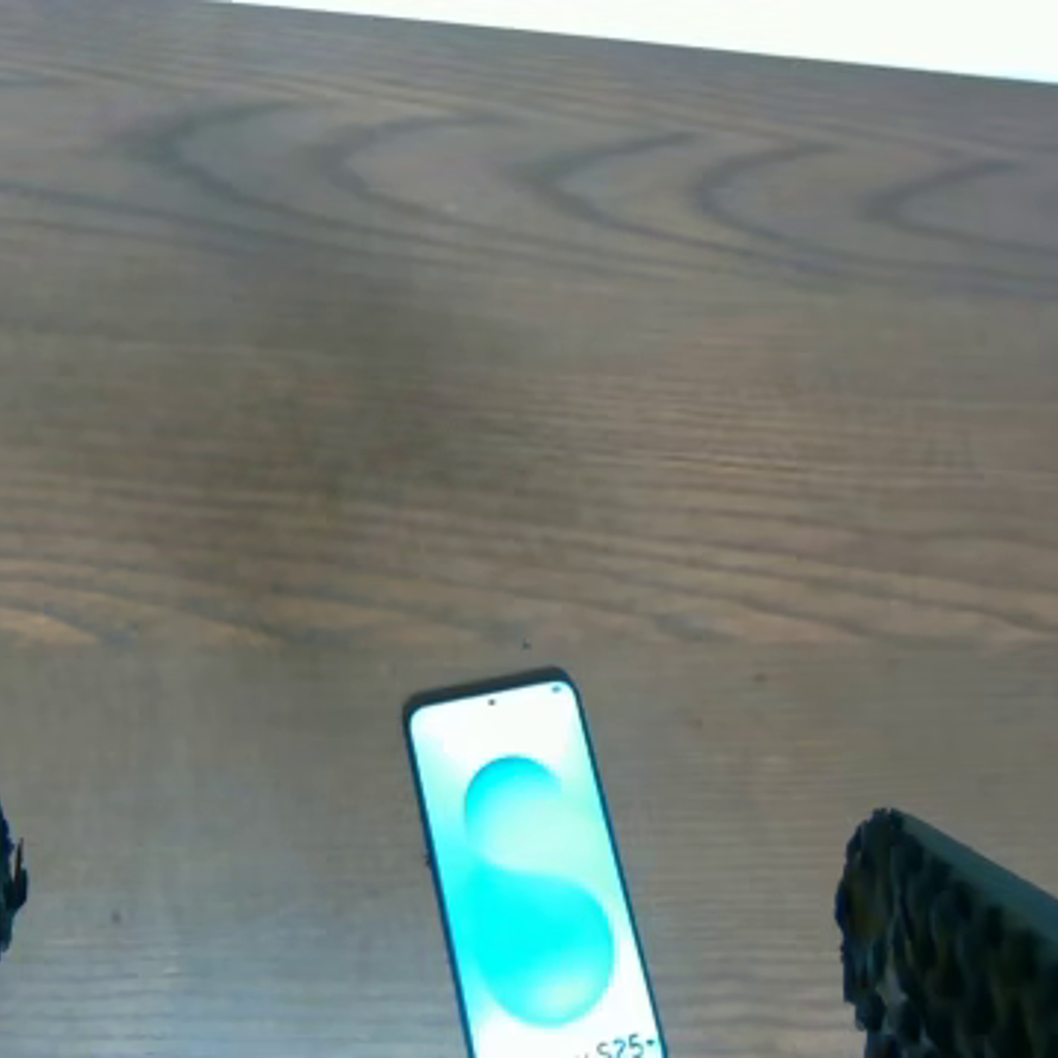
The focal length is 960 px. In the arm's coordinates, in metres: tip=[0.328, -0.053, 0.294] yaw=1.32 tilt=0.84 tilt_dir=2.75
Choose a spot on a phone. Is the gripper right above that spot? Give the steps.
Phone: at (515, 812)
Where the gripper would land: (301, 888)
Offset right in the image ~ 0.084 m
Offset up in the image ~ 0.029 m
Image right, in the arm's axes = (cos(yaw), sin(yaw)) = (cos(1.32), sin(1.32)) = (0.248, 0.969)
Image up, in the arm's axes = (-sin(yaw), cos(yaw)) = (-0.969, 0.248)
Move = offset right * image right + offset up * image up = 0.084 * (0.248, 0.969) + 0.029 * (-0.969, 0.248) = (-0.007, 0.089) m
Goal = tip + move = (0.328, -0.053) + (-0.007, 0.089) = (0.321, 0.036) m
Length of the move = sqrt((-0.007)**2 + 0.089**2) = 0.089 m
Lined up (within 0.02 m)? 0.089 >= 0.02, so no
